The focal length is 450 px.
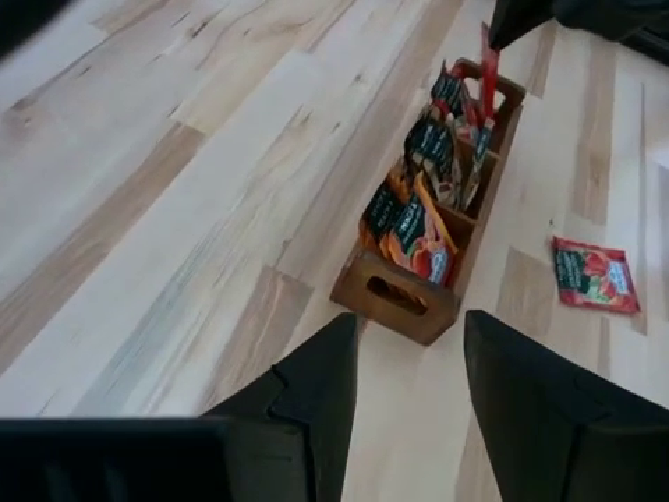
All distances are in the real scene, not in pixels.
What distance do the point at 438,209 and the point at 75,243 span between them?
242mm

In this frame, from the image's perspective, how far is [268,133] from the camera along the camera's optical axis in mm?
389

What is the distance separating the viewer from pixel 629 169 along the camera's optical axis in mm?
464

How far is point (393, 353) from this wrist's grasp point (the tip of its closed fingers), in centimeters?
20.6

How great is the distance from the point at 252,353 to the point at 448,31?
0.45m

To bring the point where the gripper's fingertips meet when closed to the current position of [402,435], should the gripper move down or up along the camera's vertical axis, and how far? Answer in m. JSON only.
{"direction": "down", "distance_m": 0.096}

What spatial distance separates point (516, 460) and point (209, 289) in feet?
0.85

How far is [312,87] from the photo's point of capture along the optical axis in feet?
1.41

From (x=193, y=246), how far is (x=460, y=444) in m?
0.22

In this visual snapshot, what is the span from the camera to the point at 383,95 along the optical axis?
445mm

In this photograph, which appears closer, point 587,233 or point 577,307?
point 577,307

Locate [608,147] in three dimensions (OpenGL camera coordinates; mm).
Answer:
(306, 116, -478)

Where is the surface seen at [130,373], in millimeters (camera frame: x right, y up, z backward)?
(-118, -71, -272)

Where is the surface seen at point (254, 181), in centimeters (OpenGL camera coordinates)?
(-6.2, 5.4, -36.0)

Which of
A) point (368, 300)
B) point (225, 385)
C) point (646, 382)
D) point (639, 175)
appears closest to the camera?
point (225, 385)

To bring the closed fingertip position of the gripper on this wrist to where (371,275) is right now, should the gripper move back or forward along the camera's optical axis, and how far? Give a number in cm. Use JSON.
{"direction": "forward", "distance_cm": 17.0}

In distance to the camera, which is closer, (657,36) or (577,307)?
(577,307)

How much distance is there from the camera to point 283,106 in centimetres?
40.9

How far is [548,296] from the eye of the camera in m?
0.36

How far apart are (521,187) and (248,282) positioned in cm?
26.9

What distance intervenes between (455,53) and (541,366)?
0.51 meters

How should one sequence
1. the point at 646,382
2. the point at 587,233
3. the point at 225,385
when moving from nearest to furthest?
1. the point at 225,385
2. the point at 646,382
3. the point at 587,233

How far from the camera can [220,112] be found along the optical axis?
15.40 inches

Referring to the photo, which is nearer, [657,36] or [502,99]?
[502,99]

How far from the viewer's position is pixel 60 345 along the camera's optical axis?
27.4 centimetres

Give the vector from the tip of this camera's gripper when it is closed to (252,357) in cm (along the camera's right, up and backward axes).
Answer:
(-7.0, -4.7, -18.1)

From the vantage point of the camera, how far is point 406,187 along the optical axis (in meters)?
0.30
